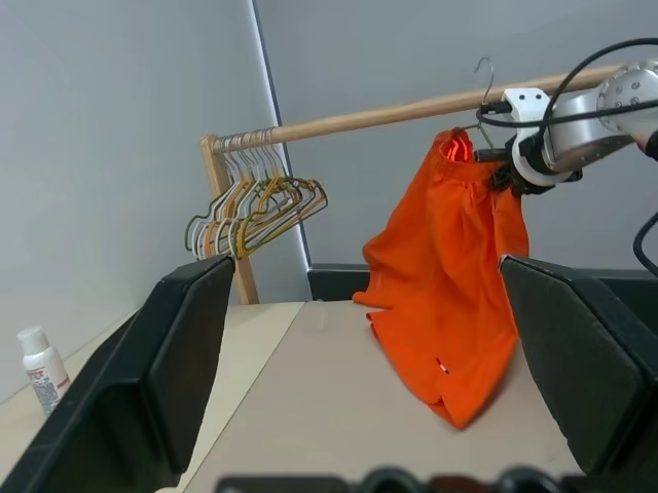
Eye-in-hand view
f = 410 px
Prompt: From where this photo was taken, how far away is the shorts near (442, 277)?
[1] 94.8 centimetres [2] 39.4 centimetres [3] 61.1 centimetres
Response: [3]

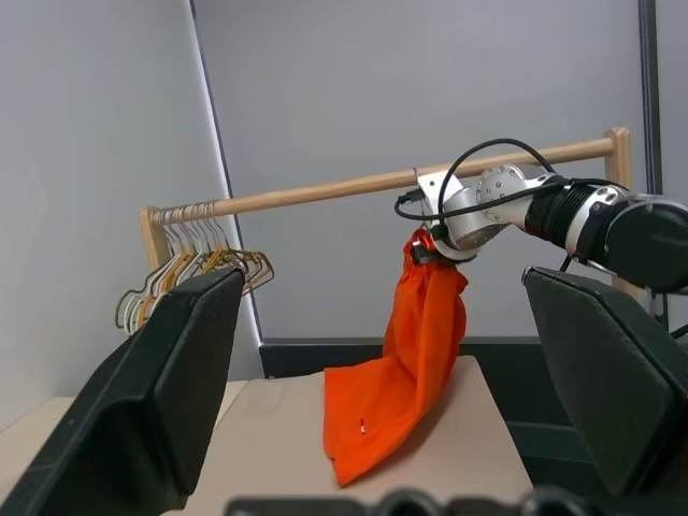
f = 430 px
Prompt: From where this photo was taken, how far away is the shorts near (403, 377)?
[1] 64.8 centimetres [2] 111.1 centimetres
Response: [1]

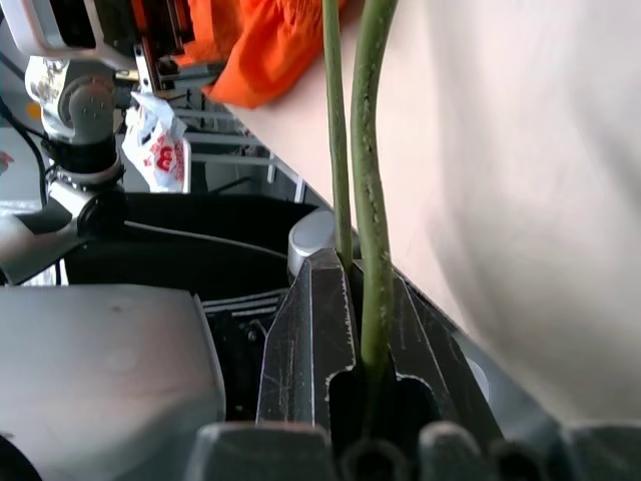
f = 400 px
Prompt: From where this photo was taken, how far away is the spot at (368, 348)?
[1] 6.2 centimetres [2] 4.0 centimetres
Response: [1]

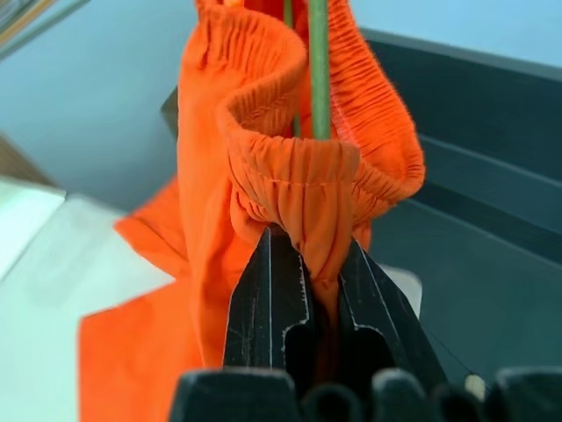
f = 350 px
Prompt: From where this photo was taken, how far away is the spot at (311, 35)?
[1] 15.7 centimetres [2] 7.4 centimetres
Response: [2]

